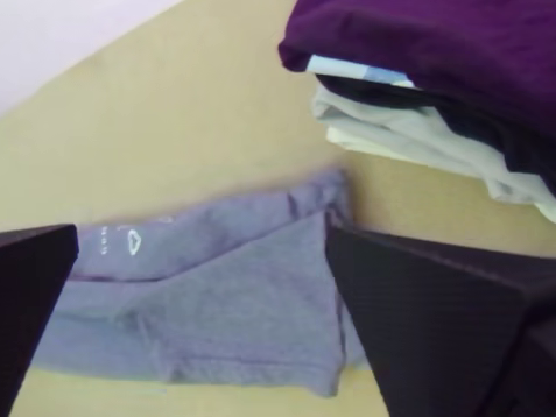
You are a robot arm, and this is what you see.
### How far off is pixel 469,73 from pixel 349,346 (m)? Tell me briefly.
About 0.220 m, straight-line.

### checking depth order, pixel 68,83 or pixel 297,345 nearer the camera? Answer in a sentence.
It looks like pixel 297,345 is nearer.

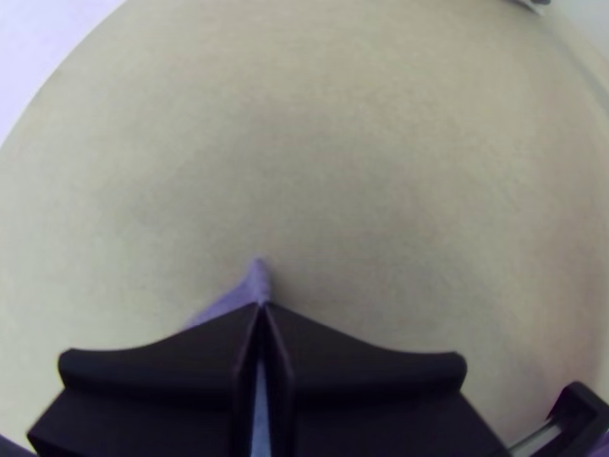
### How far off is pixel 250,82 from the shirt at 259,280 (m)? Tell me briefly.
About 0.111 m, straight-line.

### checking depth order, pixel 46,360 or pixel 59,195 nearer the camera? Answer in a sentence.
It looks like pixel 46,360 is nearer.

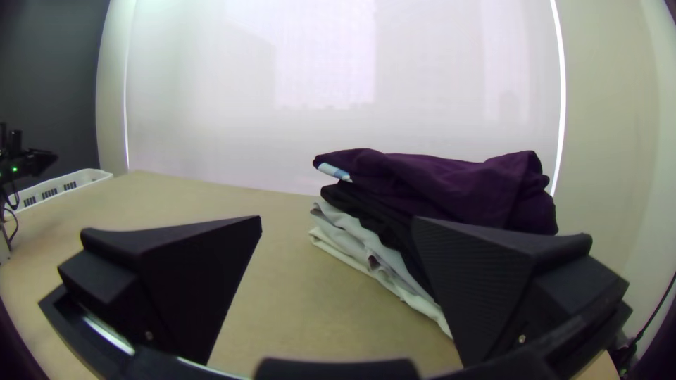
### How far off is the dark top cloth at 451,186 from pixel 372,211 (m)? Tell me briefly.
About 0.113 m, straight-line.

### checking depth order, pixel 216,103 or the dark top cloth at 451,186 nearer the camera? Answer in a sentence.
It looks like the dark top cloth at 451,186 is nearer.

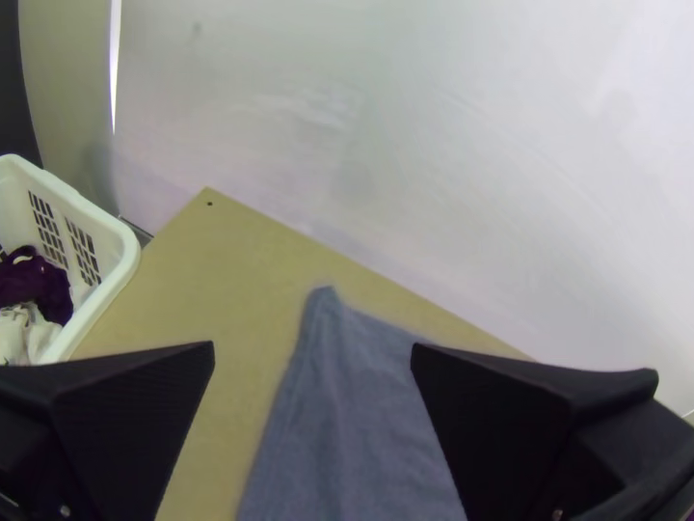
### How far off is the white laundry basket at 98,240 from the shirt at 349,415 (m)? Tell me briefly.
About 0.367 m, straight-line.

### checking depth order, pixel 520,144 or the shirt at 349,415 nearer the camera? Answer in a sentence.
It looks like the shirt at 349,415 is nearer.

